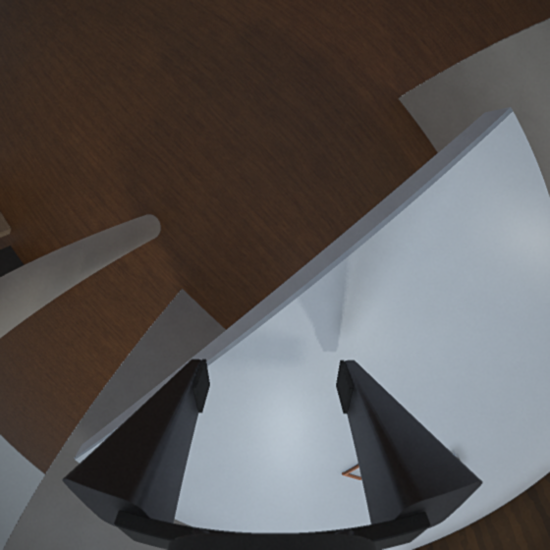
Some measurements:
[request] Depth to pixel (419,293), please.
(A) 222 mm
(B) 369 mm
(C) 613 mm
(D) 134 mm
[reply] (D)
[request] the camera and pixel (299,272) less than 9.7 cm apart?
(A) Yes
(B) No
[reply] (B)
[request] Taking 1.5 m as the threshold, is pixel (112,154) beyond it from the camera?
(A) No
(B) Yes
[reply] (A)
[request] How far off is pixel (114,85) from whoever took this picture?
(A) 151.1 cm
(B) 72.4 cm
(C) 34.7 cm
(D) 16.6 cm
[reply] (B)
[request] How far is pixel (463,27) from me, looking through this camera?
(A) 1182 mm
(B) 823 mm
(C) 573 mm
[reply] (C)
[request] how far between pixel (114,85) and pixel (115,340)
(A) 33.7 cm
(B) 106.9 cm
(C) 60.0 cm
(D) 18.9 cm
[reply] (B)
